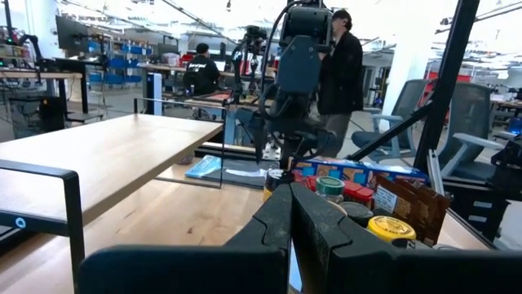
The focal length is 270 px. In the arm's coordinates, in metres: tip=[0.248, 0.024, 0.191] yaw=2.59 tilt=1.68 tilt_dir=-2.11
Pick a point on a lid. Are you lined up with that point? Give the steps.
Lid: at (329, 184)
Spot straight below the gripper: below the image
Gap right in the image ≈ 0.097 m
Gap up in the image ≈ 0.271 m
Image right, in the arm's axes = (cos(yaw), sin(yaw)) = (cos(2.59), sin(2.59)) = (-0.852, 0.524)
Image up, in the arm's axes = (-sin(yaw), cos(yaw)) = (-0.524, -0.852)
Move = gap right × image right + gap up × image up = 0.097 × (-0.852, 0.524) + 0.271 × (-0.524, -0.852) = (-0.225, -0.180) m
Target = tip + move = (0.248, 0.024) + (-0.225, -0.180) = (0.023, -0.156) m
Distance to move = √((-0.225)² + (-0.180)²) = 0.288 m
Lined up (within 0.02 m)? 0.288 ≥ 0.02, so no
